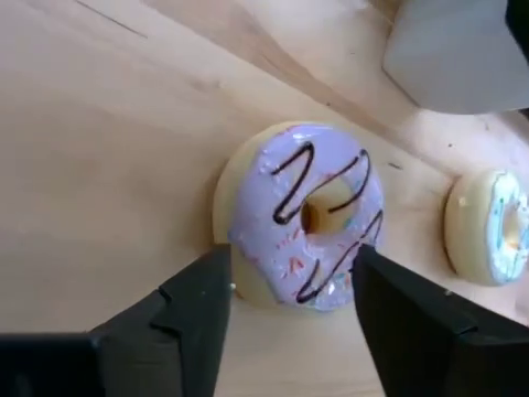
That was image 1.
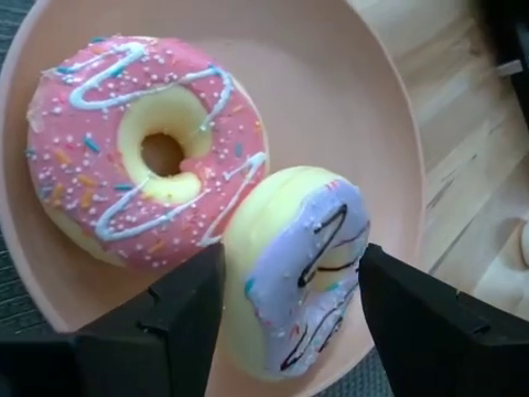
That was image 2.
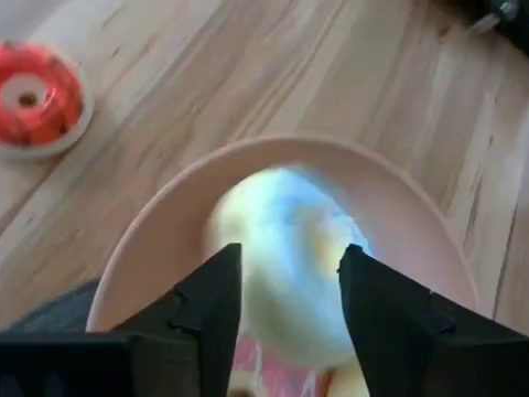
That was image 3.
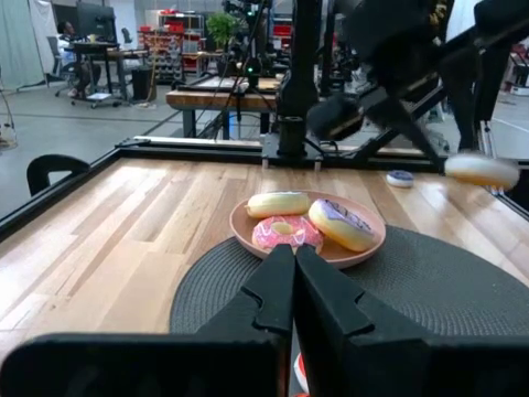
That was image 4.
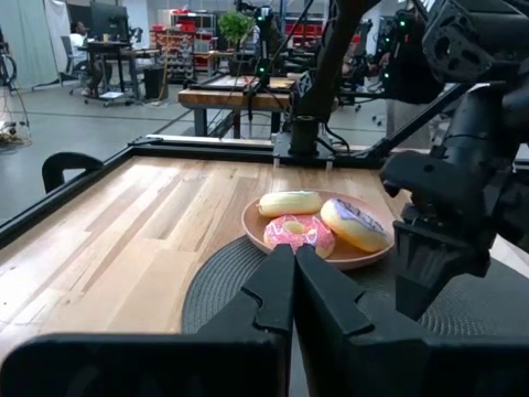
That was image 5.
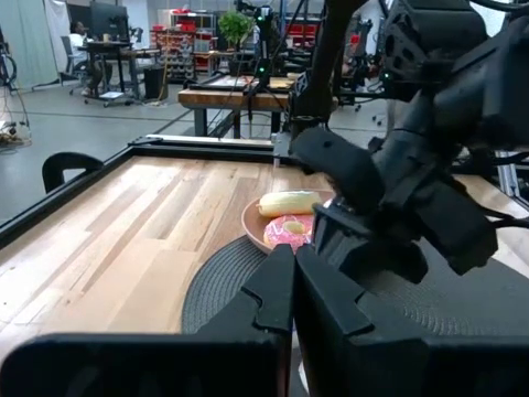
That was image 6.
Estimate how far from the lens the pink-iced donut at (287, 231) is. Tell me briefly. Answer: The depth of the pink-iced donut at (287, 231) is 15.8 inches.
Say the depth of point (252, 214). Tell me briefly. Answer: The picture puts point (252, 214) at a depth of 18.2 inches.
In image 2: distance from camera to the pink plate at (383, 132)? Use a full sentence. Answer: Along the camera's viewing axis, the pink plate at (383, 132) is 7.8 inches out.
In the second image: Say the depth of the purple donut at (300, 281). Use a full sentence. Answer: The distance from the camera to the purple donut at (300, 281) is 4.3 inches.
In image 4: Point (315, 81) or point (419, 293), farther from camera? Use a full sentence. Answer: Depth comparison of point (315, 81) and point (419, 293): the farther is point (315, 81).
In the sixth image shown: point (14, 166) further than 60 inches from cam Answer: yes
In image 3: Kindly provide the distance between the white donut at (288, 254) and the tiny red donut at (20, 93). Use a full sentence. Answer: From the white donut at (288, 254) to the tiny red donut at (20, 93) it is 5.0 inches.
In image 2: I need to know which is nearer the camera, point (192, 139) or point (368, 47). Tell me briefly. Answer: Depth-wise, of point (192, 139) and point (368, 47), the nearer is point (192, 139).
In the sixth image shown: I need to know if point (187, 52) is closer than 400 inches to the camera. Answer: yes
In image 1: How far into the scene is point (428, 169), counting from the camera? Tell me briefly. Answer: Point (428, 169) has a depth from the camera of 8.7 inches.
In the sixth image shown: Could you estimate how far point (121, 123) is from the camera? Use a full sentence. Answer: From where the picture was taken, point (121, 123) is about 155.6 inches away.
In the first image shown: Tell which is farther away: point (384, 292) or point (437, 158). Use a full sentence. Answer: Of point (384, 292) and point (437, 158), the one sitting further away is point (437, 158).
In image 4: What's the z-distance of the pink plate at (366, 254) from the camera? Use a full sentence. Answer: The camera is separated from the pink plate at (366, 254) by 15.2 inches.
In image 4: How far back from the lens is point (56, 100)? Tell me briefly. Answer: The range from the camera to point (56, 100) is 190.7 inches.
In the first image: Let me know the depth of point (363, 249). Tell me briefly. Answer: The distance between the lens and point (363, 249) is 4.0 inches.
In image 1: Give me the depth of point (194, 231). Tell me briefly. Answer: The distance between the lens and point (194, 231) is 5.2 inches.
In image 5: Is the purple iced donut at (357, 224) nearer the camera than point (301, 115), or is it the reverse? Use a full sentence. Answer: Comparing how far the purple iced donut at (357, 224) and point (301, 115) are from the camera, the nearer is the purple iced donut at (357, 224).
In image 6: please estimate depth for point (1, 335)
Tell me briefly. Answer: Looking through the camera, point (1, 335) is about 11.4 inches away.
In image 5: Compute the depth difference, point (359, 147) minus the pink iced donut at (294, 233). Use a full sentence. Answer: Subtracting the depth of the pink iced donut at (294, 233) from that of point (359, 147) gives 15.6 inches.
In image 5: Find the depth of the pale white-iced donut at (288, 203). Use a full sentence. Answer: Relative to the camera, the pale white-iced donut at (288, 203) sits at a depth of 17.6 inches.
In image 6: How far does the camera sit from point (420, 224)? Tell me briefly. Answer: From the lens, point (420, 224) is about 9.7 inches away.
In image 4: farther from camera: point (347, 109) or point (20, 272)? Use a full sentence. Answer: Checking point (347, 109) against point (20, 272), the farther from the camera turns out to be point (20, 272).
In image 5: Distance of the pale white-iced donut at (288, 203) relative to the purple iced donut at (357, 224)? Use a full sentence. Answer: From the purple iced donut at (357, 224) to the pale white-iced donut at (288, 203) it is 3.6 inches.
